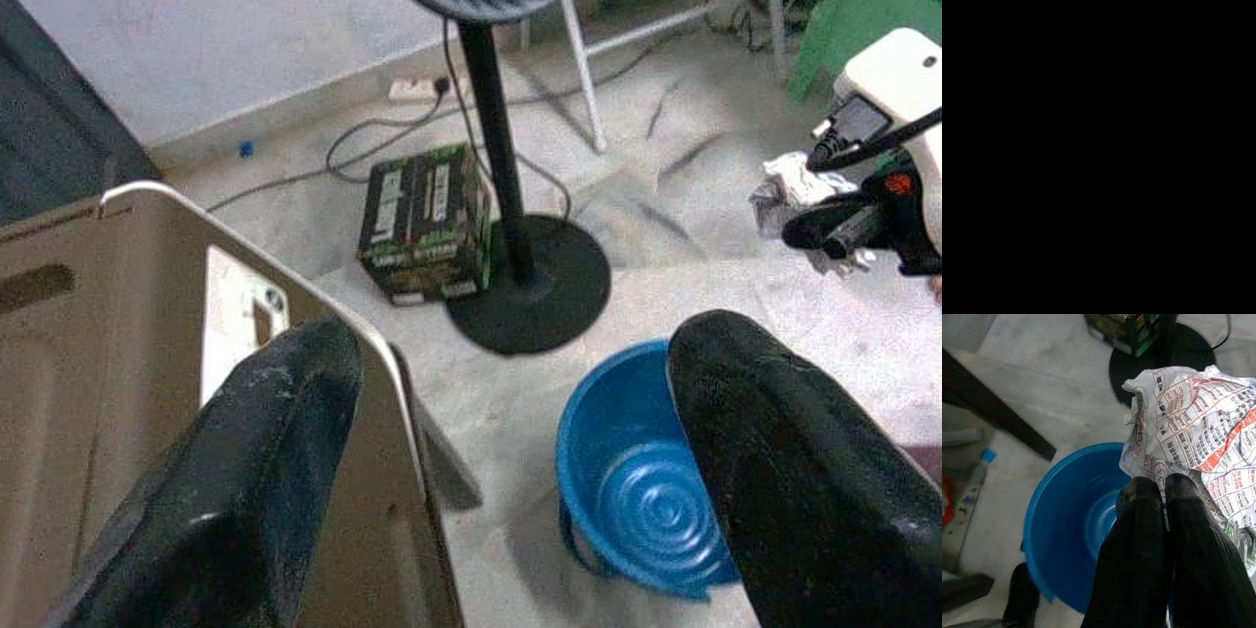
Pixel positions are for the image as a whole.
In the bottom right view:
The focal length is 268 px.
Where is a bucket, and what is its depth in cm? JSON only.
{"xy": [1068, 517], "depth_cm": 53.0}
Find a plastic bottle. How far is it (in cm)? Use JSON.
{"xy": [972, 484], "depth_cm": 68.0}
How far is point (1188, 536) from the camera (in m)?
0.064
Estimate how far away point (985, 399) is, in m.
0.399
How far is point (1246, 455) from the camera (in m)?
0.123
